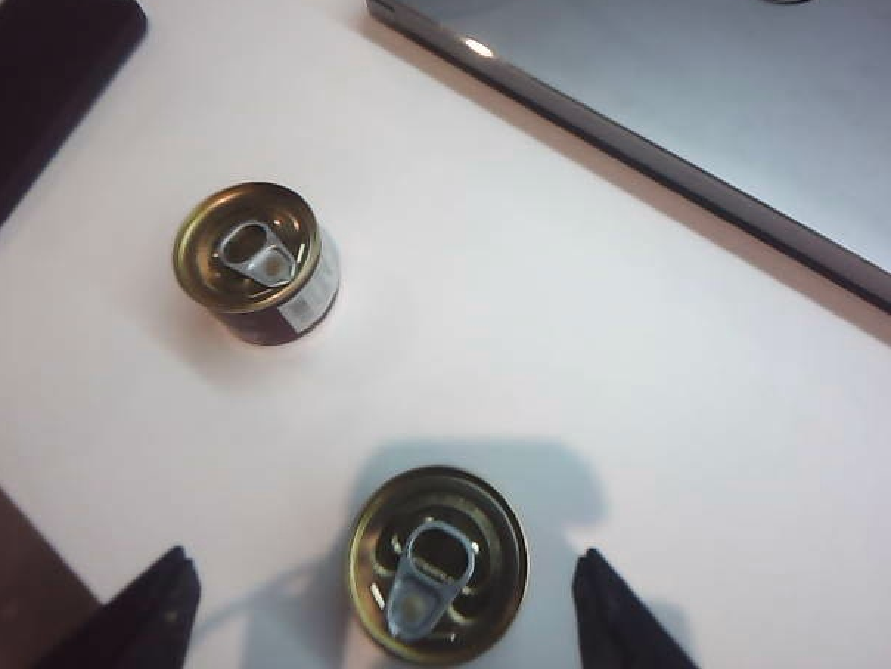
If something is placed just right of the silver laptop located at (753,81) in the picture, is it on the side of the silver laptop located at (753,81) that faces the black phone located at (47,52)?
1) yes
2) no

2) no

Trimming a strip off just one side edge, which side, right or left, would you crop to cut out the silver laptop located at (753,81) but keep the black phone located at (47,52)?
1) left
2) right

2) right

